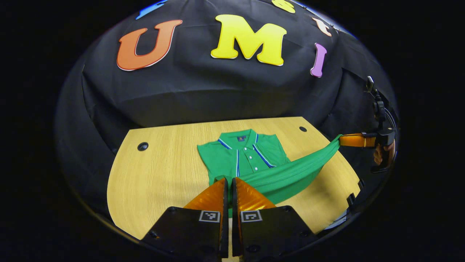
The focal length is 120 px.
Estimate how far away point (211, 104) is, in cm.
49.9
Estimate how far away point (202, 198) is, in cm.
9.4
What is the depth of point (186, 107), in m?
0.479
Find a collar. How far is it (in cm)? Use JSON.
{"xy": [228, 137], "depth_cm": 46.8}
